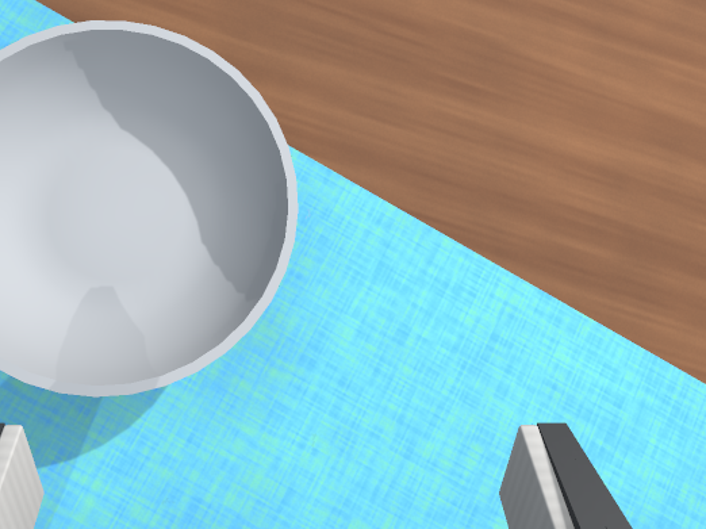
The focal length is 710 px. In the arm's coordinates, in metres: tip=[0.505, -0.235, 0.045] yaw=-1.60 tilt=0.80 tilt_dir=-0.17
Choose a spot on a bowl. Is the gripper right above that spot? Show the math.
Bowl: at (102, 209)
Spot straight below the gripper: (215, 382)
Error right in the picture ≈ -0.038 m
Error up in the picture ≈ 0.056 m
Picture right, in the arm's axes = (cos(yaw), sin(yaw)) = (cos(-1.60), sin(-1.60)) = (-0.029, -1.000)
Picture up, in the arm's axes = (-sin(yaw), cos(yaw)) = (1.000, -0.029)
Move = error right × picture right + error up × picture up = -0.038 × (-0.029, -1.000) + 0.056 × (1.000, -0.029) = (0.057, 0.036) m
Goal = tip + move = (0.505, -0.235) + (0.057, 0.036) = (0.562, -0.199) m
Length of the move = √(0.057² + 0.036²) = 0.067 m
Lined up (within 0.02 m)? 0.067 ≥ 0.02, so no
